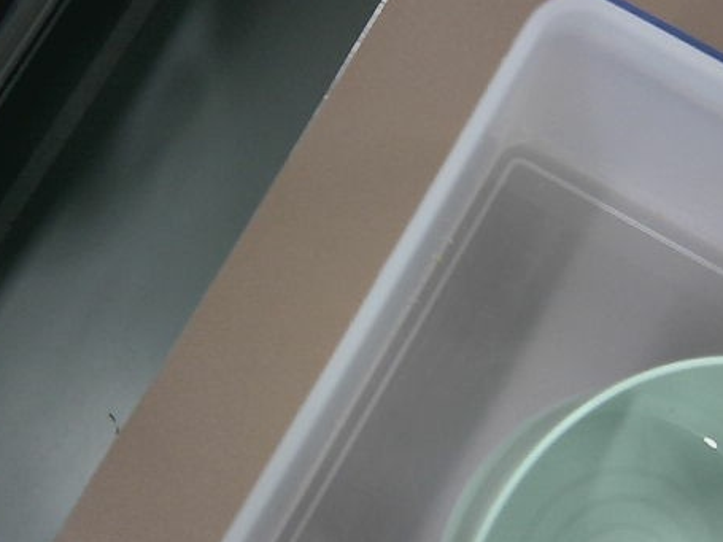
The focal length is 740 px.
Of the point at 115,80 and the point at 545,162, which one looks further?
the point at 115,80

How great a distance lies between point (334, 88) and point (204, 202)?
887 millimetres

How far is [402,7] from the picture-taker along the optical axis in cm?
28.5

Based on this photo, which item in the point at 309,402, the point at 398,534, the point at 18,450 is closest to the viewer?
the point at 309,402

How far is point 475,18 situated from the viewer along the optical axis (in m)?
0.284

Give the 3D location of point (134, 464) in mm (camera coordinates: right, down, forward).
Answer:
(-83, 71, 275)

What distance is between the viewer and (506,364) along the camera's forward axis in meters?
0.272

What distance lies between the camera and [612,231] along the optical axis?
10.81 inches

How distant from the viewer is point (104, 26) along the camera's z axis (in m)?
1.164

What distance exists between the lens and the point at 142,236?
1.139 metres

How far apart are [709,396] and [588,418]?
3.7cm

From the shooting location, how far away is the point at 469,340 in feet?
0.898

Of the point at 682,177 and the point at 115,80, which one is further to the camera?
the point at 115,80

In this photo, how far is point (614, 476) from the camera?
239 millimetres

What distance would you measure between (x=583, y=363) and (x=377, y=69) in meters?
0.136

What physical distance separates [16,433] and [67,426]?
75 millimetres

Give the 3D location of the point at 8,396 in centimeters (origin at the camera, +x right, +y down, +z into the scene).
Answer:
(-52.5, 18.7, 112.6)

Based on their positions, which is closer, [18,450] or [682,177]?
[682,177]

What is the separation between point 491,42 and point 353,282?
10.7 centimetres

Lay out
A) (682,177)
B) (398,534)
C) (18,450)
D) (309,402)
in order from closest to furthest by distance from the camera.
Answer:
(309,402) < (682,177) < (398,534) < (18,450)

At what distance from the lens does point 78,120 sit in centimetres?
115.6

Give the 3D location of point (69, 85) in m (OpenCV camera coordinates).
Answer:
(-0.456, -0.291, 1.161)

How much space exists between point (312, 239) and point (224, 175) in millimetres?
894
